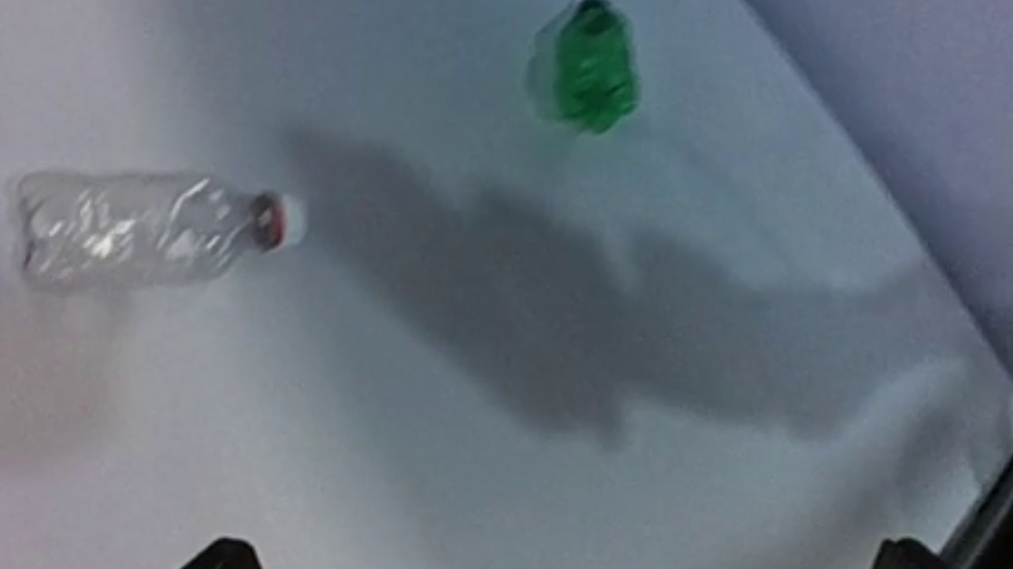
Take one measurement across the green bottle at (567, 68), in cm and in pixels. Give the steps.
Physical size ≈ 8.5 cm
Endpoints: (530, 74), (631, 59)
Size in pixels = √((631 − 530)² + (74 − 59)²) = 102 px
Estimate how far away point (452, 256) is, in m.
0.508
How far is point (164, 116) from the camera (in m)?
0.458
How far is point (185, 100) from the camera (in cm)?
47.2
